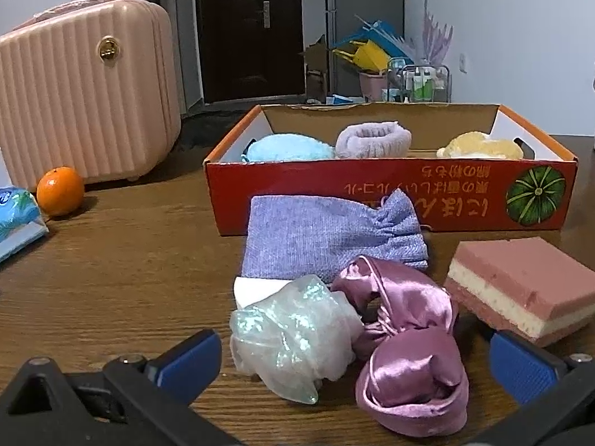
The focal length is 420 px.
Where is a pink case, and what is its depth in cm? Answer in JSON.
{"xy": [72, 91], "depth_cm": 41.1}
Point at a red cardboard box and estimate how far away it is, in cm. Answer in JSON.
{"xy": [312, 179], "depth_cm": 34.1}
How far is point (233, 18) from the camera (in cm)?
412.4
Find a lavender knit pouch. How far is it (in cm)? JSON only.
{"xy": [326, 237], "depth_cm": 29.4}
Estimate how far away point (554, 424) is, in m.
0.067
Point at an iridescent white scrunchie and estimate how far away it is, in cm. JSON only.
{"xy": [292, 339], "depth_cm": 19.2}
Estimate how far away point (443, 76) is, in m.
1.965
